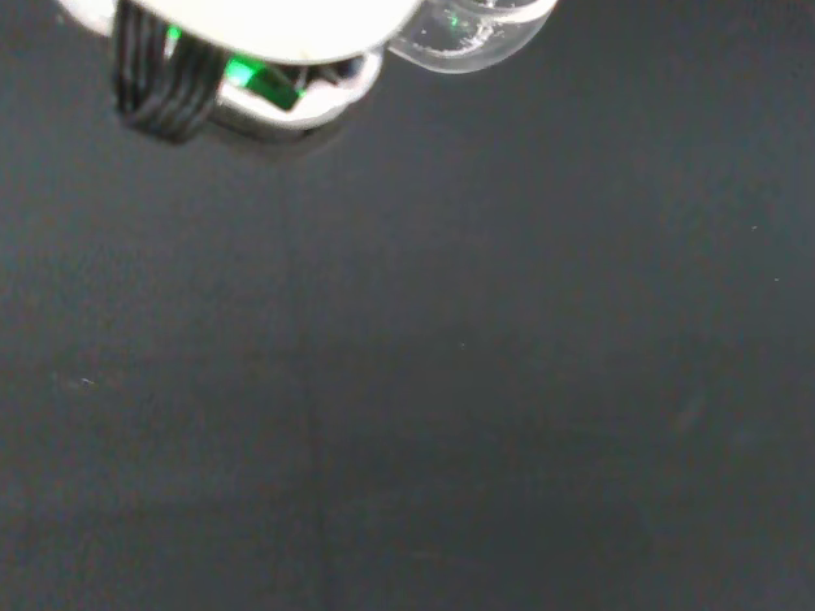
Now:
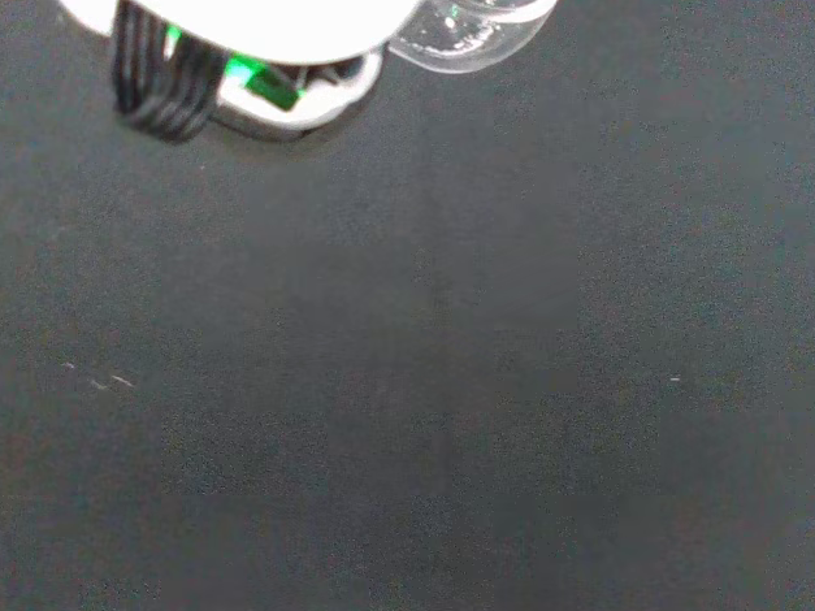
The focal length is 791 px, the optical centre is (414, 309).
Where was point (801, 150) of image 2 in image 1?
[548, 187]
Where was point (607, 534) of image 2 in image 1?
[419, 446]
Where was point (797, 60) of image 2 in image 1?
[544, 127]
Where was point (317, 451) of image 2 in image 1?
[221, 413]
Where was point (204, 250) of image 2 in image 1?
[136, 297]
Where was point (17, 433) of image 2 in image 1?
[27, 419]
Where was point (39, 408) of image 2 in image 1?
[39, 404]
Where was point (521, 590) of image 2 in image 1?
[362, 484]
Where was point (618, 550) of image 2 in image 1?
[427, 454]
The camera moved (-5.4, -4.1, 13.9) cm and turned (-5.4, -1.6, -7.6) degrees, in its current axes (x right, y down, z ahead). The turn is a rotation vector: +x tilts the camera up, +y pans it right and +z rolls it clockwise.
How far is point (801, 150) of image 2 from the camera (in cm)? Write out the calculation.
Match in image 1: (548, 187)
Lens distortion: small
With the camera's turn undone = (548, 187) rotated by (5.4, 1.6, 7.6) degrees = (594, 130)
Disparity in x = 594 − 801 = -207 px
Pixels from centre = 594 − 414 = 180 px
Depth = (focal length × move right − pixels from centre × move ahead) ÷ disparity = (791 × (-5.4) − 180 × 13.9) ÷ (-207) = (-4271.4 − 2502) ÷ (-207) = -6773.4 ÷ (-207) = 32.7 cm
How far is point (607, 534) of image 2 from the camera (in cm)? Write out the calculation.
Match in image 1: (419, 446)
Lens distortion: small
With the camera's turn undone = (419, 446) rotated by (5.4, 1.6, 7.6) degrees = (428, 371)
Disparity in x = 428 − 607 = -179 px
Pixels from centre = 428 − 414 = 14 px
Depth = (focal length × move right − pixels from centre × move ahead) ÷ disparity = (791 × (-5.4) − 14 × 13.9) ÷ (-179) = (-4271.4 − 194.6) ÷ (-179) = -4466 ÷ (-179) = 24.9 cm
